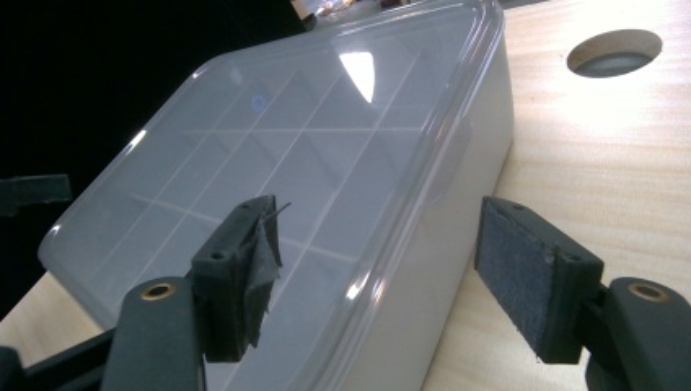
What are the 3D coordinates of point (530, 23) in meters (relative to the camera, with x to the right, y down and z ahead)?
(0.158, -0.146, 0.300)

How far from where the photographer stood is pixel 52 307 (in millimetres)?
377

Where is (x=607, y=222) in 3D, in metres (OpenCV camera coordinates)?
(0.131, 0.014, 0.176)

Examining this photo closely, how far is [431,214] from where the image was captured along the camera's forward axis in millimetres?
151

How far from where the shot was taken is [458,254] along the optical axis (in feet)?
0.60

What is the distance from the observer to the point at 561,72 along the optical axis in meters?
0.25

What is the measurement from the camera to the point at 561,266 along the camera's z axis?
0.07 meters

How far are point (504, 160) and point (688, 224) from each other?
8.9cm

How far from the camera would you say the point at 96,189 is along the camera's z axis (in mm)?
303

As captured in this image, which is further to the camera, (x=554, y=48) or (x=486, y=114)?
(x=554, y=48)

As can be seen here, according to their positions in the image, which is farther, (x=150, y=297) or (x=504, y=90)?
(x=504, y=90)

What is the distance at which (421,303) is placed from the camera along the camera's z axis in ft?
0.51

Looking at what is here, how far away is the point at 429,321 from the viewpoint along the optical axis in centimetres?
16.4

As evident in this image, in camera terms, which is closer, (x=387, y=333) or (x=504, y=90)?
(x=387, y=333)

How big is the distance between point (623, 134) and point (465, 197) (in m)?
0.11

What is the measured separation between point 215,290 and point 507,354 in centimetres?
14.6
